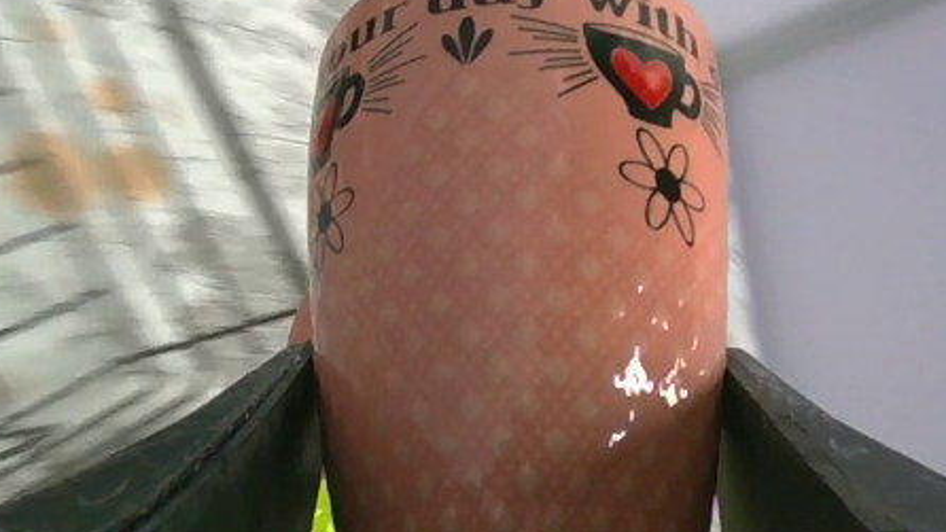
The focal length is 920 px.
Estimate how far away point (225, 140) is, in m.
0.479
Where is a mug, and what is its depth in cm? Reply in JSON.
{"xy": [516, 149], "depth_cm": 11.4}
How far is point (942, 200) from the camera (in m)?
0.893
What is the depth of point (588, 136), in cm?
11.6
